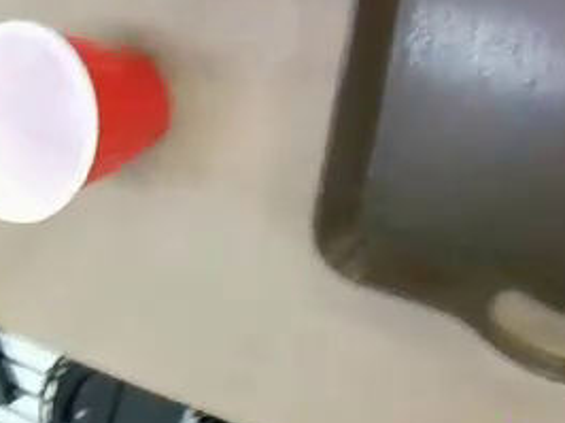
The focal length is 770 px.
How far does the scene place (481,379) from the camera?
1.369 feet

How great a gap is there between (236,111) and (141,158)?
71 mm

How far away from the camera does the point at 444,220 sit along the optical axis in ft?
1.32

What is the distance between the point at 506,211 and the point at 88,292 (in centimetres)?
27.5

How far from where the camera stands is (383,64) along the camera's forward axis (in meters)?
0.40

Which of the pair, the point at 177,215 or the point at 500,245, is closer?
the point at 500,245

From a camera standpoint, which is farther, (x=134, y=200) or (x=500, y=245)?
(x=134, y=200)

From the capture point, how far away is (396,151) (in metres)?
0.41

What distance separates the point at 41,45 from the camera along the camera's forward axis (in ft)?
1.16

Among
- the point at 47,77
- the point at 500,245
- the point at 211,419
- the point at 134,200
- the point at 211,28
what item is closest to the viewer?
the point at 47,77

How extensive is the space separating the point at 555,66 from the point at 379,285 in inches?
5.66

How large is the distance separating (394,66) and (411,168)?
54mm

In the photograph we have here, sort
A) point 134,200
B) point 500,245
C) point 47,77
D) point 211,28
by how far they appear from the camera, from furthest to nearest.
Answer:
point 134,200, point 211,28, point 500,245, point 47,77

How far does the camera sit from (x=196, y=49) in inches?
17.25

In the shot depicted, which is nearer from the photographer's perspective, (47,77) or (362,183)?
(47,77)

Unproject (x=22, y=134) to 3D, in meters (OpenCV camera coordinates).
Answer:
(-0.129, -0.039, 0.368)

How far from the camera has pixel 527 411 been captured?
1.347ft

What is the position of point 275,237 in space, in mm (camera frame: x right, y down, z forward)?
(-4, 15, 445)

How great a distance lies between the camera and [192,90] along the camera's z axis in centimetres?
44.5

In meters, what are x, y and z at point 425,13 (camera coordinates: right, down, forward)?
(0.075, -0.100, 0.383)

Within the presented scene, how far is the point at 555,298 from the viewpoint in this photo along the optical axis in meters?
0.39

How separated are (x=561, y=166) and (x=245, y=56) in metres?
0.18

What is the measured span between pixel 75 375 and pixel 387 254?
388 mm
